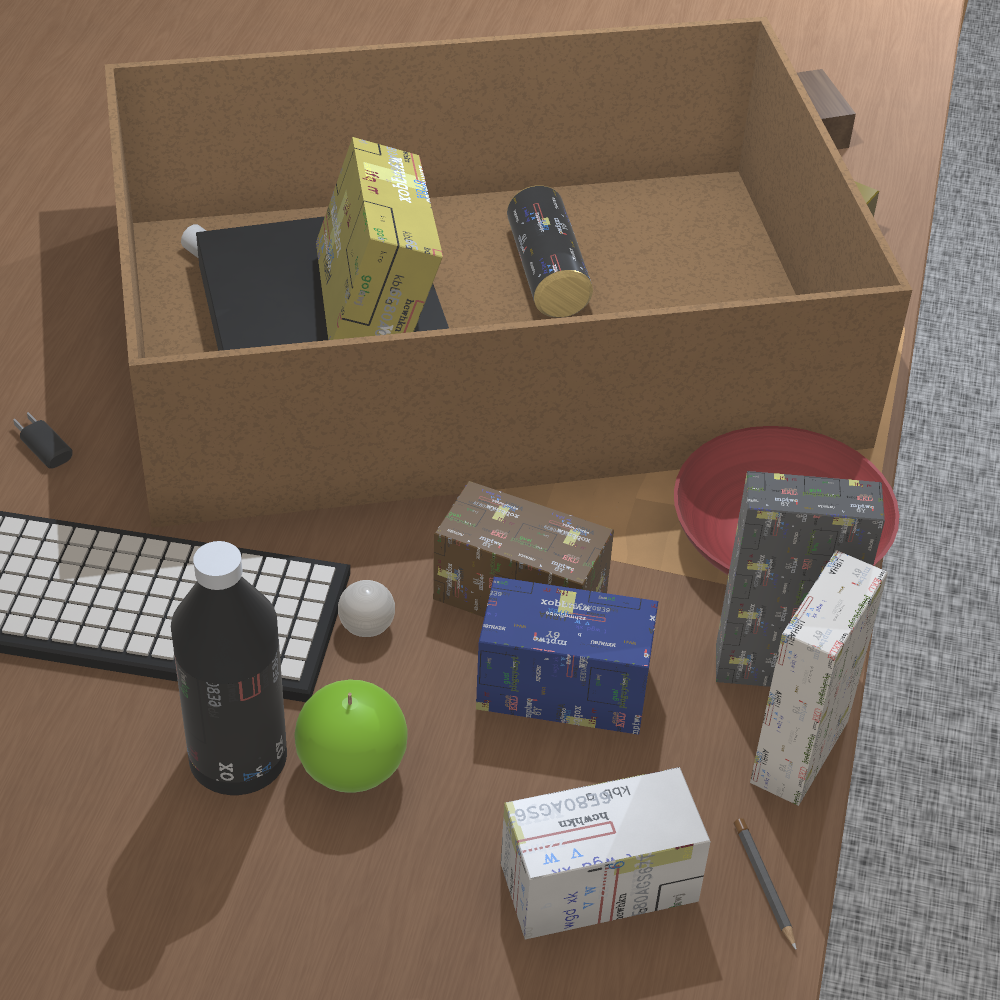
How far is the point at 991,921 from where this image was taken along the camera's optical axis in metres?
2.056

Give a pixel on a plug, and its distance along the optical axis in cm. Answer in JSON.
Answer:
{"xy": [44, 442], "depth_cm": 153.8}

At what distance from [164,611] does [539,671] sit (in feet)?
0.955

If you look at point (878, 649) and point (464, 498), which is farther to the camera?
point (878, 649)

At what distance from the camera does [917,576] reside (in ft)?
7.908

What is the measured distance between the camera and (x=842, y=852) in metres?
2.112

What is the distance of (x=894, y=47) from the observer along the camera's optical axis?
2.031 m

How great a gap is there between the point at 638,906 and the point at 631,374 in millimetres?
429

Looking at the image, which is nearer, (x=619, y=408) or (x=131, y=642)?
(x=131, y=642)

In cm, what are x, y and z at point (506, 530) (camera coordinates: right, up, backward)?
(0.5, -2.3, -140.6)

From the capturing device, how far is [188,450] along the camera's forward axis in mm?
1446

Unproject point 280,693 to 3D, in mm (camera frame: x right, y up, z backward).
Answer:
(-149, -131, -1287)

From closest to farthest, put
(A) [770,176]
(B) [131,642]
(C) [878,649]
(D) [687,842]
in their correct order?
(D) [687,842] → (B) [131,642] → (A) [770,176] → (C) [878,649]

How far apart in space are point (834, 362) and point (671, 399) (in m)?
0.134

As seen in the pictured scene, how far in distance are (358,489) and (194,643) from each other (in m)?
0.320

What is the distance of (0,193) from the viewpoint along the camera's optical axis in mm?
1795

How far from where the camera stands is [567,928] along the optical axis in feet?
4.107

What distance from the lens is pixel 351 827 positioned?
130.5 centimetres
